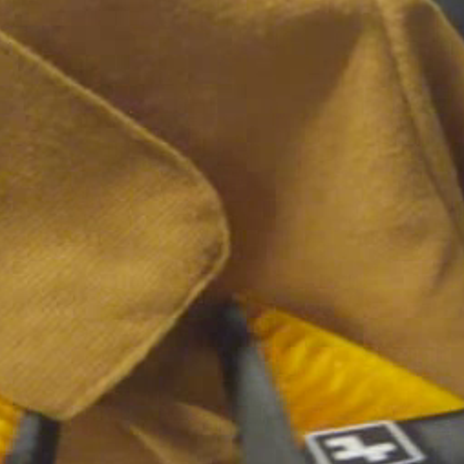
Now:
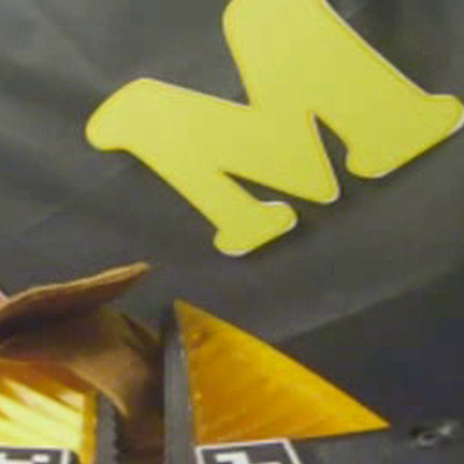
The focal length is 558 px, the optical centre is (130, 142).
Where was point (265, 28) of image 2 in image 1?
out of view
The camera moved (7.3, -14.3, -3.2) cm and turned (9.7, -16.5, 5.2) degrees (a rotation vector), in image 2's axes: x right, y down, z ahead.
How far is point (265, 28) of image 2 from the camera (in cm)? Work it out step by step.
Same point in image 1: out of view, so can't triangulate
Estimated depth ≈ 57.3 cm
